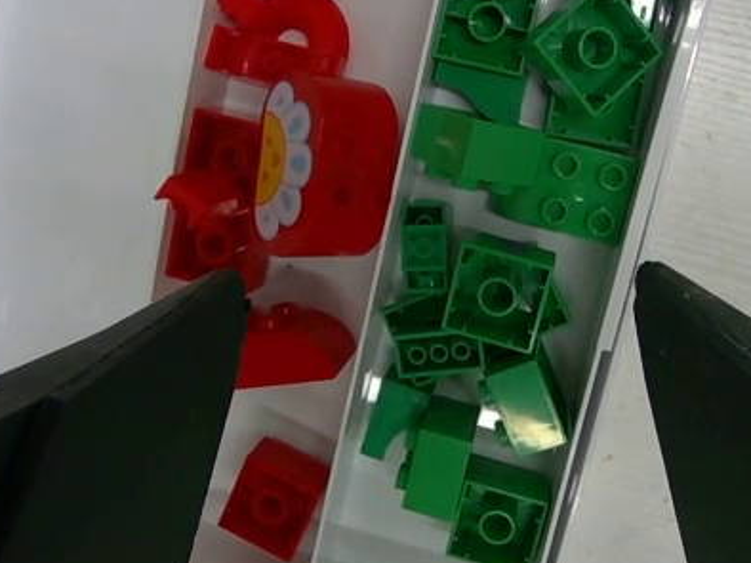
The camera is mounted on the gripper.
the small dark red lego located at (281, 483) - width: 3.2 centimetres
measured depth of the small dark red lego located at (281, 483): 28.7 centimetres
